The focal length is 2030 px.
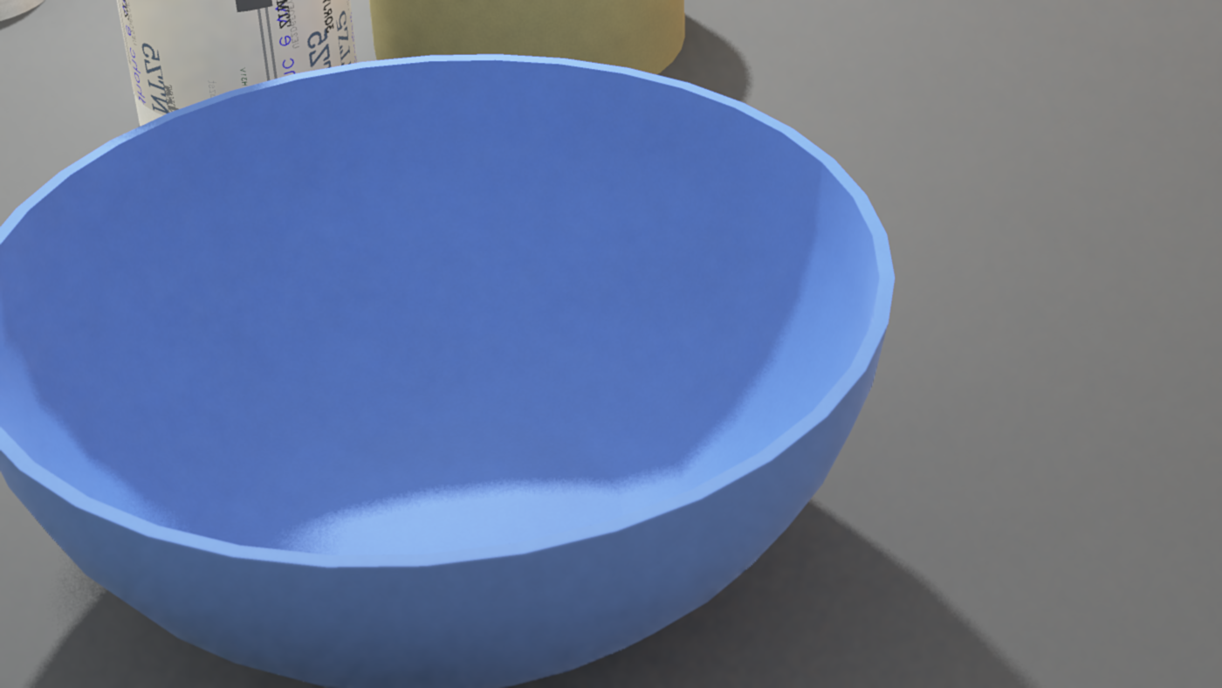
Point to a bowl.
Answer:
(435, 361)

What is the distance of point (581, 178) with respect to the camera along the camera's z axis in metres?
0.495

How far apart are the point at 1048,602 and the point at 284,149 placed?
20.8 cm

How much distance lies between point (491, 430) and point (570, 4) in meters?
0.175

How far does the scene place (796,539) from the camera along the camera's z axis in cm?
45.2

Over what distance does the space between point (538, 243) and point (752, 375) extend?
0.234ft

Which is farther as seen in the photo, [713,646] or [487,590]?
[713,646]

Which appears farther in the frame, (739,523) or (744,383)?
(744,383)

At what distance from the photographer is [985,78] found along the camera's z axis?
0.631m

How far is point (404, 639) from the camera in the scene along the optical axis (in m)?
0.352

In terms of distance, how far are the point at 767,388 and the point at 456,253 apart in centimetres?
9.3

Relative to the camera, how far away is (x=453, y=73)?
1.613 feet

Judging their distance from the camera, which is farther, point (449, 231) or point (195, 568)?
point (449, 231)

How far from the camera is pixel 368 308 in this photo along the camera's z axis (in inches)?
19.57

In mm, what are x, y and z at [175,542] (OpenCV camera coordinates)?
(-74, 34, 344)

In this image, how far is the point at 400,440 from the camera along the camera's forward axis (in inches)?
18.89

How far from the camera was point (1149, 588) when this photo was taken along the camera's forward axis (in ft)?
1.428

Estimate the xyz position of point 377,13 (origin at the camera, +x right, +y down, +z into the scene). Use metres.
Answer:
(-0.073, -0.104, 0.637)
